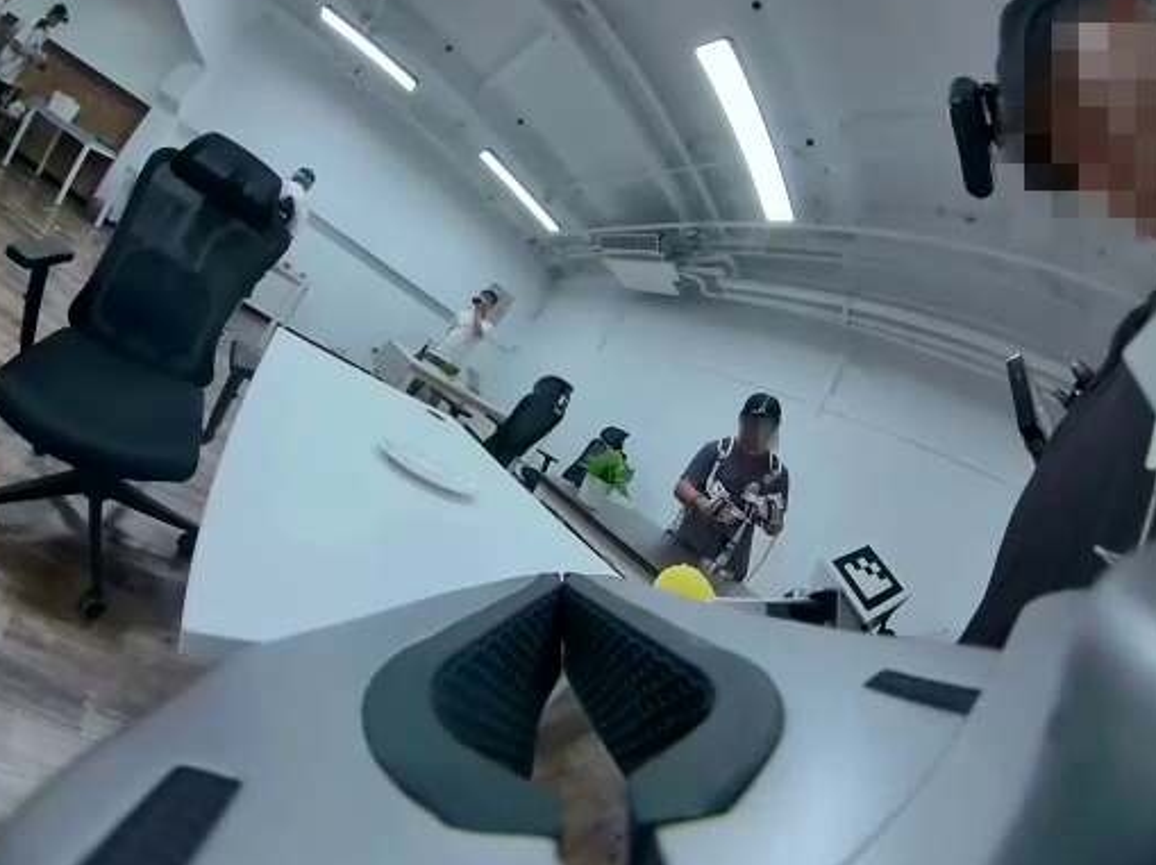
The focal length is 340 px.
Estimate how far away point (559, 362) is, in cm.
446.6
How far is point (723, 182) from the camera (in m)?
2.60
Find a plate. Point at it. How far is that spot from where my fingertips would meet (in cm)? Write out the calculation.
Where the fingertips would meet: pixel (582, 559), depth ≈ 11.0 cm
Plate: pixel (444, 477), depth ≈ 50.6 cm
Forward = object depth - fingertip depth = 50.6 - 11.0 = 39.6 cm
Right of the fingertips ≈ -18.4 cm
Down from the fingertips ≈ 6.4 cm
Straight-line distance = sqrt(forward^2 + right^2 + down^2) = sqrt(39.6^2 + (-18.4)^2 + 6.4^2) = 44.1 cm
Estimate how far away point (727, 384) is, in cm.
295.8
